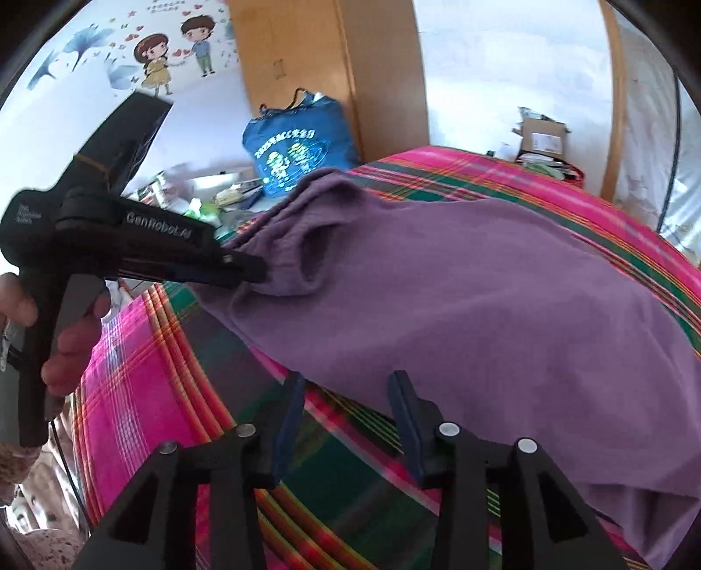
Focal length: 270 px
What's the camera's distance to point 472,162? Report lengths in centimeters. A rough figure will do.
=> 39
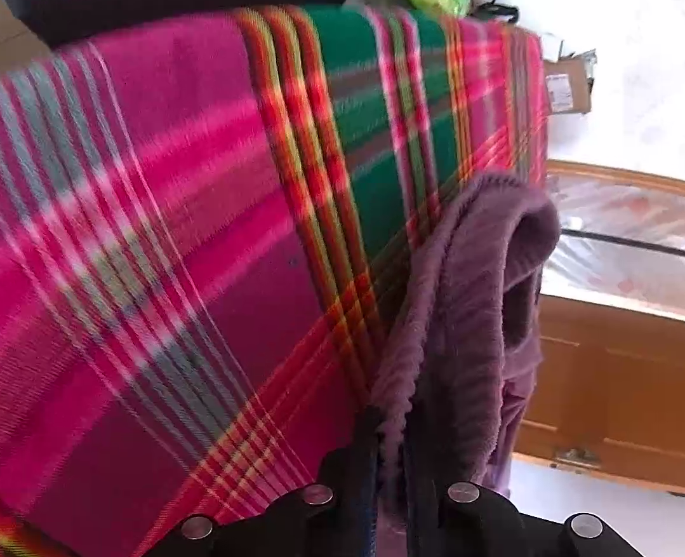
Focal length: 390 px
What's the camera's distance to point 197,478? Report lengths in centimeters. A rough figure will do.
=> 10
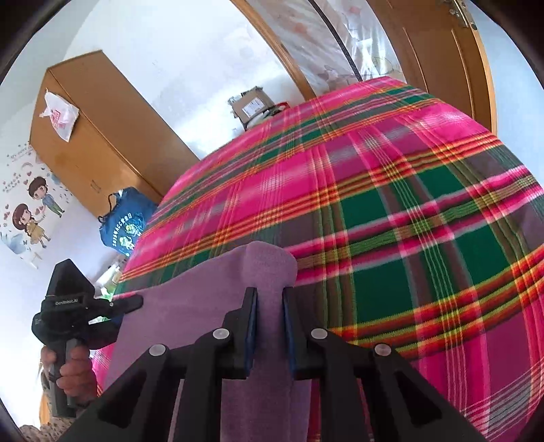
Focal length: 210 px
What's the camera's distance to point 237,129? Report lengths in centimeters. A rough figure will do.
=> 120
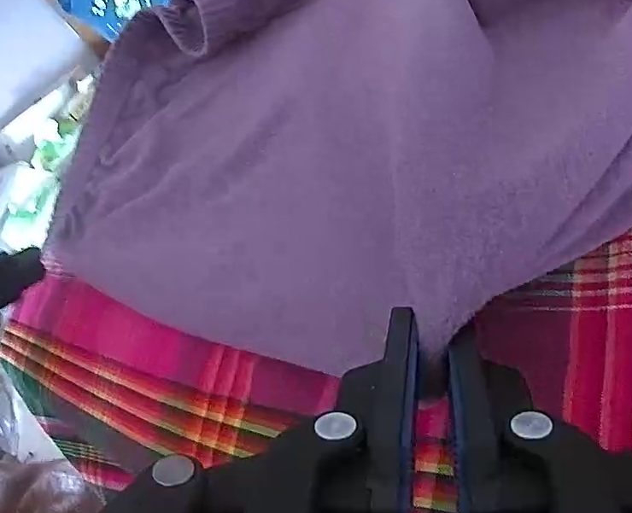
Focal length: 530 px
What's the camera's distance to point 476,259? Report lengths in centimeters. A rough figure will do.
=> 13
